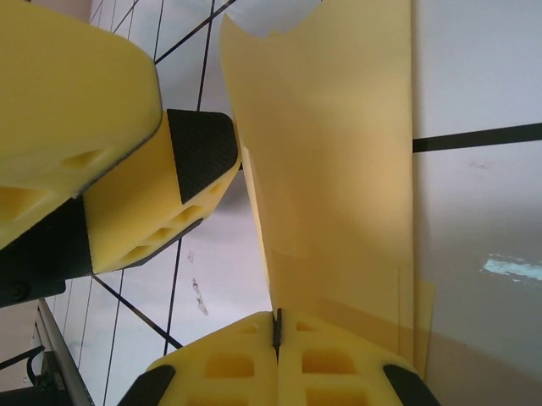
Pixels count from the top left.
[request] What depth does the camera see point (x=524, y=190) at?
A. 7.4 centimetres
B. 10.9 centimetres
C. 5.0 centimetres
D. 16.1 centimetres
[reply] A
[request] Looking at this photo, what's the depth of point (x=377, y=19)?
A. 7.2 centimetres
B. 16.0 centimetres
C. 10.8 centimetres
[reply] C
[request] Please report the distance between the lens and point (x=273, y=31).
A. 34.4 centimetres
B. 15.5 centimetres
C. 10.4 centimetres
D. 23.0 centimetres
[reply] B
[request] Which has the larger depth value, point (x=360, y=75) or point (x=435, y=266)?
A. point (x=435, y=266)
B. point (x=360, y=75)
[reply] B
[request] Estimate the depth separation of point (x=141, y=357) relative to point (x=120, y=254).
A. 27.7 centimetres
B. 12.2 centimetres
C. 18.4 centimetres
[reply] B
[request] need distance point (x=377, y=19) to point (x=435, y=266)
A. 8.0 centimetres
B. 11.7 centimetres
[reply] A
